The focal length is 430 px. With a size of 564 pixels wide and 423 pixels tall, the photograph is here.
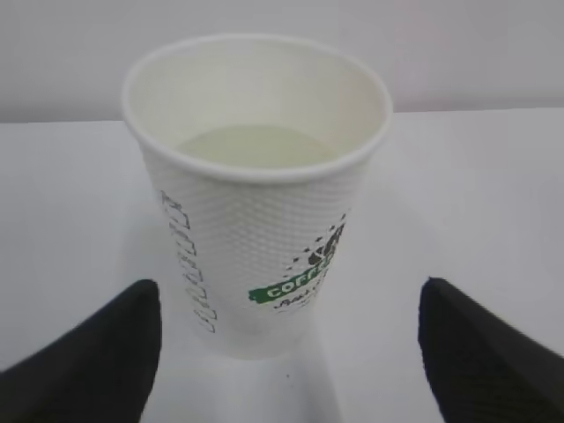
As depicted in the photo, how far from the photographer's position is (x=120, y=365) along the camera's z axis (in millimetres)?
94

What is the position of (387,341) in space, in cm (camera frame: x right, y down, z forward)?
(5.2, 7.1, 21.4)

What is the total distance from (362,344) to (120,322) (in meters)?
0.145

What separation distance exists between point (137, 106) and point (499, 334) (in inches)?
4.54

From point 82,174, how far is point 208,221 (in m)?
0.210

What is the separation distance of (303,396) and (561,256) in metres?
0.186

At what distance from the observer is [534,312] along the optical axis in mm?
234

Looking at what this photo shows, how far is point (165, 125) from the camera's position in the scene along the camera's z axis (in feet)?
0.510

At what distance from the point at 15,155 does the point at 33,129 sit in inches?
1.34

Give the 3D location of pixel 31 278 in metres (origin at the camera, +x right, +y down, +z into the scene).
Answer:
(-0.130, 0.042, 0.228)

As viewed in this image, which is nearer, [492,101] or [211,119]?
[211,119]

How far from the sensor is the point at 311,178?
115 mm

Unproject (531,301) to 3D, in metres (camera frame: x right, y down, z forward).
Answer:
(0.136, 0.057, 0.239)

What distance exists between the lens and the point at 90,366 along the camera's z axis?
0.081 m

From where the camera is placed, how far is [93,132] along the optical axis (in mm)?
337

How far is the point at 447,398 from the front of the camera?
4.04 inches

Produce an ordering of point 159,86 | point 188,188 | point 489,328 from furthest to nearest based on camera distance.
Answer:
point 159,86, point 188,188, point 489,328

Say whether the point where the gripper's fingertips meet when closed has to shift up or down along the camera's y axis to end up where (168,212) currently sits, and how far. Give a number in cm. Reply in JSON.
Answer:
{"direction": "up", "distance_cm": 2.7}

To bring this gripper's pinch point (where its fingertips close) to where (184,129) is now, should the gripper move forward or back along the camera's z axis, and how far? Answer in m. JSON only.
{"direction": "forward", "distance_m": 0.048}

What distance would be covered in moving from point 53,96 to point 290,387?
29.0 centimetres

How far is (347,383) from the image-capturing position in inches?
7.72

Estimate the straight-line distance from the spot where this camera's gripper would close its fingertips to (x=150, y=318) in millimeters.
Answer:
37

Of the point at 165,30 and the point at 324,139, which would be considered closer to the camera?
the point at 324,139

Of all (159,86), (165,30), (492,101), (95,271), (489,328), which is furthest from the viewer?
(492,101)

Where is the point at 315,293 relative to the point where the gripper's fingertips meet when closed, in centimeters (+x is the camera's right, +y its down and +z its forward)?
(1.2, 0.9, 6.1)

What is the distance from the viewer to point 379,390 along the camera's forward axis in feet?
0.639
